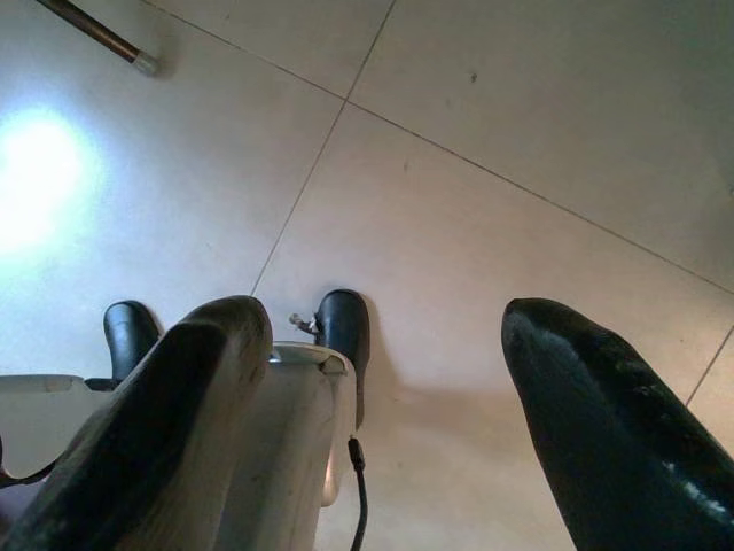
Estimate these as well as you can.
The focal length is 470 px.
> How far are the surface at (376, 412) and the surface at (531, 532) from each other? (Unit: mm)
Approximately 264 mm.
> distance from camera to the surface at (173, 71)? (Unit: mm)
Approximately 638 mm.
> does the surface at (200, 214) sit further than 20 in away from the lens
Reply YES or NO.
YES.
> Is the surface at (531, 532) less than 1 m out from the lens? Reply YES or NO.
YES.
